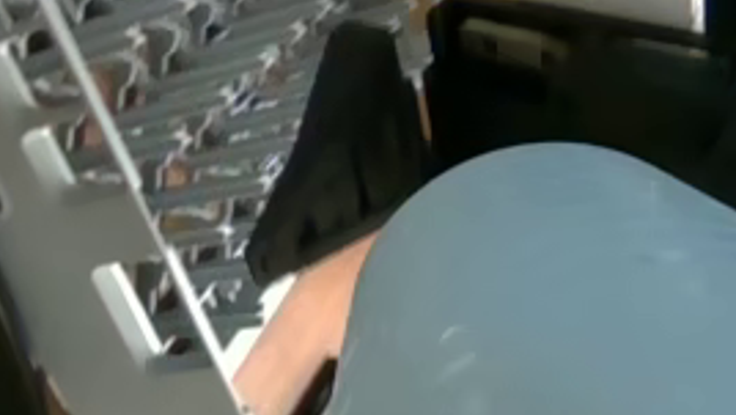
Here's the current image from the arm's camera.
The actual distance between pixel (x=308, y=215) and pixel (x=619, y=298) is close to 17.1 cm.
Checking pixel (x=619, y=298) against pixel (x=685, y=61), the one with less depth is pixel (x=619, y=298).
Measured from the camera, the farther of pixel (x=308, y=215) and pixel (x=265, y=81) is pixel (x=265, y=81).
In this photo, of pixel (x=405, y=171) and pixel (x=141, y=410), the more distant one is pixel (x=141, y=410).
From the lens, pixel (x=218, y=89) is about 56.4 cm away.
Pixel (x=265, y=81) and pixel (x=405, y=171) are 39.8 cm apart.
